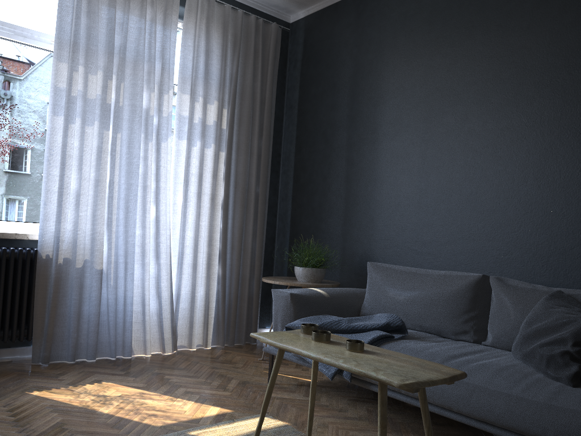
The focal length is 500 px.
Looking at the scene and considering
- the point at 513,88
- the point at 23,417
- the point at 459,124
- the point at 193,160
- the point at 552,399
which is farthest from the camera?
the point at 193,160

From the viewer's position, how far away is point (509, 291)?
2.59 metres

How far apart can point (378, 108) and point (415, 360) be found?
2569 millimetres

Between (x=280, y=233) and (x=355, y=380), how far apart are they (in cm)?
224

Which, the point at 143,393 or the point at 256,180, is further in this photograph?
the point at 256,180

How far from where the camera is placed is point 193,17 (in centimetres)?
392

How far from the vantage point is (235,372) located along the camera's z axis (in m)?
3.38

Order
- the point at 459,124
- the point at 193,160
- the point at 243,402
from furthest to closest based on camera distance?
the point at 193,160 > the point at 459,124 > the point at 243,402

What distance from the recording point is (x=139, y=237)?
364cm

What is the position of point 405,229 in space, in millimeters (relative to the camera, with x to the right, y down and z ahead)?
(814, 21, 3562)

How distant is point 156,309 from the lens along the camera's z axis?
3.74m

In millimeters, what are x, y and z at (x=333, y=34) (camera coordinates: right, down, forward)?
(364, -1630, 4280)

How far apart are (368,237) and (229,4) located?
2.20 m

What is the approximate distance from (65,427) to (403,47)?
321 centimetres

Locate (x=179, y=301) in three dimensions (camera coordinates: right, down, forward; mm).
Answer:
(-851, 577, 3840)

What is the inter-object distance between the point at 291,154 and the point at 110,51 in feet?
5.83

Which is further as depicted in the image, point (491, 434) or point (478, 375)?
point (491, 434)

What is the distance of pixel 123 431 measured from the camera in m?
2.28

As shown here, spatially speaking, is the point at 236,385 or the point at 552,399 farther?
the point at 236,385

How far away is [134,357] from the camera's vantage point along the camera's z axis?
358 centimetres

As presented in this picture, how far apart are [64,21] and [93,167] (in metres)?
0.96

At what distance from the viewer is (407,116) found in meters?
3.61

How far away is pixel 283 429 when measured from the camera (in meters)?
2.41
